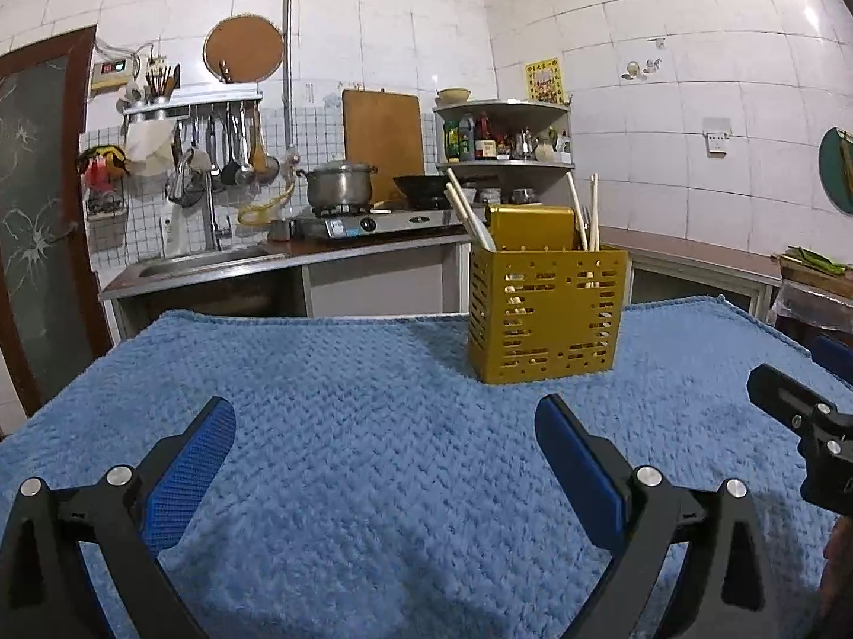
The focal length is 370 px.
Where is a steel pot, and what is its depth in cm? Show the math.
Location: (338, 183)
Opposite edges: (307, 187), (371, 181)
Size in the image = √((371 - 307)² + (187 - 181)²) = 64 px
Physical size ≈ 23.3 cm
Depth = focal length × physical size / size in the image = 370 × 23.3 / 64 = 134.7 cm
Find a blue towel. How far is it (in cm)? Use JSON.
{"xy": [384, 525], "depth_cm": 18.5}
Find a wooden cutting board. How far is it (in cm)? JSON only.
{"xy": [381, 124], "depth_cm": 164.6}
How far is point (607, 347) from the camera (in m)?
0.326
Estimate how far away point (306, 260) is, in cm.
104.3
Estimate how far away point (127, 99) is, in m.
1.006
